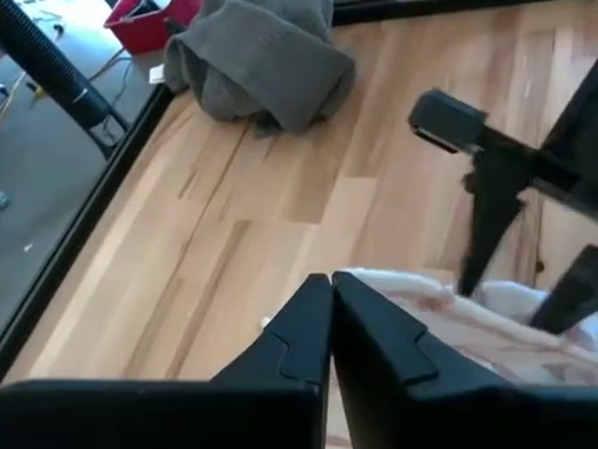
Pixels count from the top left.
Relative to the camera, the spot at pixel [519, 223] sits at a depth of 33 cm.
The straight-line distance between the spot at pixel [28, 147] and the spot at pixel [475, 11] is 271 cm.
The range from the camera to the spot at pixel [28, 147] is 253 cm.
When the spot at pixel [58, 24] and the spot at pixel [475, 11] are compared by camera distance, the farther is the spot at pixel [58, 24].
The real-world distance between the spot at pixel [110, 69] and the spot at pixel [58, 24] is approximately 120 cm.
